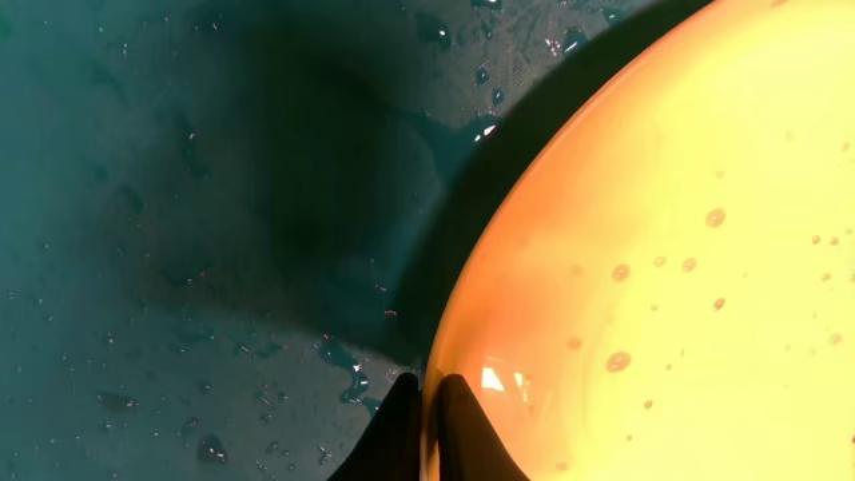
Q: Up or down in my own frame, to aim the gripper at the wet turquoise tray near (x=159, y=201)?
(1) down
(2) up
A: 2
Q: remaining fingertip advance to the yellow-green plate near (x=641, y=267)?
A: 1.4 centimetres
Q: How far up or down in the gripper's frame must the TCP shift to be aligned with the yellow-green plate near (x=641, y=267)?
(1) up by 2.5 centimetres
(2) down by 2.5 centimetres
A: 1
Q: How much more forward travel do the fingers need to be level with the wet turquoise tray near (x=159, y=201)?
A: 1.3 centimetres
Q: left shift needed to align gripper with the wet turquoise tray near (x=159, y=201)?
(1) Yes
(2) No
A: 1
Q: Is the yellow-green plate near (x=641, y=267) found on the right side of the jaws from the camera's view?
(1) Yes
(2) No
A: 1
